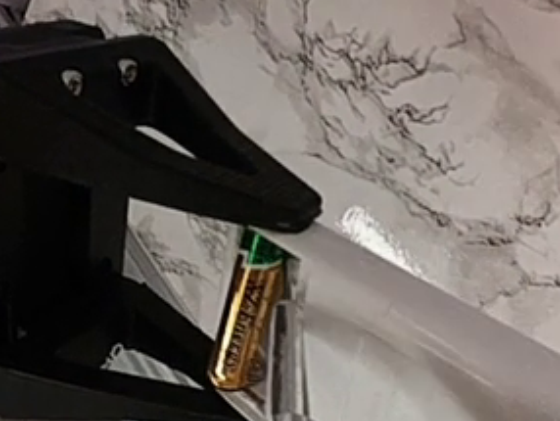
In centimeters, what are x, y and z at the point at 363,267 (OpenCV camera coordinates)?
(1.8, 1.2, 14.5)

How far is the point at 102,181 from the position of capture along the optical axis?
149mm

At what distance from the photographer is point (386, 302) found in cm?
13.7

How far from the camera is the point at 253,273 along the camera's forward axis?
155 millimetres

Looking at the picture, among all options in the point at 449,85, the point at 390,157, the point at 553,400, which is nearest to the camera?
the point at 553,400

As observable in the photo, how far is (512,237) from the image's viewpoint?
31.9 cm

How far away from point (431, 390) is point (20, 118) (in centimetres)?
10.6

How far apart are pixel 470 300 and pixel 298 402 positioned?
0.782 feet

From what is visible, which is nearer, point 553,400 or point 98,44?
point 553,400

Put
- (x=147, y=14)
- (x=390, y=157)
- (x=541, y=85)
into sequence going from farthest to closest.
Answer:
(x=147, y=14), (x=390, y=157), (x=541, y=85)

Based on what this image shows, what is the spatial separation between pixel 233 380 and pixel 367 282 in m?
0.045

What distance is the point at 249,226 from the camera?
15.0 cm

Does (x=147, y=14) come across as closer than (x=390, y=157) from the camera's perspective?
No

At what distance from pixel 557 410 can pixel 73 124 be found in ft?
0.380

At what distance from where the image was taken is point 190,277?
1.518 feet

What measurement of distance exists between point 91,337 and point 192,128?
0.074m

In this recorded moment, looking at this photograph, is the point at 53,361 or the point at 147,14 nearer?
the point at 53,361

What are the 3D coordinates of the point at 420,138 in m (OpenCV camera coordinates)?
(0.074, -0.038, 0.352)

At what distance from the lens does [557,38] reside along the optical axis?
0.992 ft

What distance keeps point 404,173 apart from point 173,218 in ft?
0.608

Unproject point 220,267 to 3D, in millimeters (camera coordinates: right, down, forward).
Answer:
(-39, 38, 445)

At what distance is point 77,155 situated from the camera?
14.7 centimetres

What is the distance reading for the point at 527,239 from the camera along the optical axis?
31.4 centimetres
